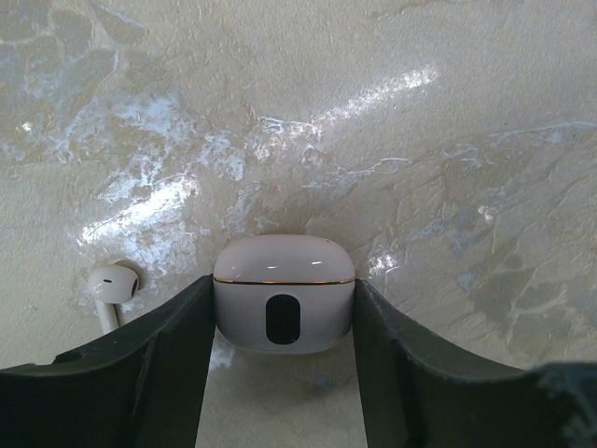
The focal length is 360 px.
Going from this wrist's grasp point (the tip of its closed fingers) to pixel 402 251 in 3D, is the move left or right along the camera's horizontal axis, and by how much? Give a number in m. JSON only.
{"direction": "right", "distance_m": 0.049}

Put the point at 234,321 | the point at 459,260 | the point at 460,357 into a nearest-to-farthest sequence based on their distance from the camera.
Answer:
the point at 460,357
the point at 234,321
the point at 459,260

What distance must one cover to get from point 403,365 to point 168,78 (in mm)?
133

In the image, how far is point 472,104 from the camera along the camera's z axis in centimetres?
14.4

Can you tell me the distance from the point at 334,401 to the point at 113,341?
0.11 meters

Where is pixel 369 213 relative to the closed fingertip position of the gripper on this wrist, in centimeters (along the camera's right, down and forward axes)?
(3.5, -3.0, 0.1)

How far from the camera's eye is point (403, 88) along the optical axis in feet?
0.47

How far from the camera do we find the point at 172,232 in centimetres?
15.0

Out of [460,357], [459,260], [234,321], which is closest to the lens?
[460,357]

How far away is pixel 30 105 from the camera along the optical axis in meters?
0.14

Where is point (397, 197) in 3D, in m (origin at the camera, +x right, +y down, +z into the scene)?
(0.038, -0.012, 0.148)

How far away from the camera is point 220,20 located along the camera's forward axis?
14.1 cm

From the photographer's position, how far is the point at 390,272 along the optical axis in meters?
0.15

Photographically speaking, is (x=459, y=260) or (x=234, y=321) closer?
(x=234, y=321)

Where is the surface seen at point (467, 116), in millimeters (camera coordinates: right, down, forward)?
(65, -44, 145)

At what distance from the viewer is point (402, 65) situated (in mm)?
143

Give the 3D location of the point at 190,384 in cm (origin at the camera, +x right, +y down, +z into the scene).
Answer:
(-3.4, 4.6, 10.7)

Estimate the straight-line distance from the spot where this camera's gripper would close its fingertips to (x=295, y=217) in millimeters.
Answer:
29

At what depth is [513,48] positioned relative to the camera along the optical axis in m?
0.14

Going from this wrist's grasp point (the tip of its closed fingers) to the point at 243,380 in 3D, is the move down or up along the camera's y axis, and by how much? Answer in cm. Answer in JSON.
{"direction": "down", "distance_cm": 4.2}

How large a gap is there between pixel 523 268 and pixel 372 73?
0.10 metres

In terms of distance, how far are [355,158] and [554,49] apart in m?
0.09

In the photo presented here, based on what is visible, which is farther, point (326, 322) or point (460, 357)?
point (326, 322)

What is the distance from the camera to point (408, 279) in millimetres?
152

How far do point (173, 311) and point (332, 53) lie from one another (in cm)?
11.1

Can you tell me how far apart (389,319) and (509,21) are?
0.13 metres
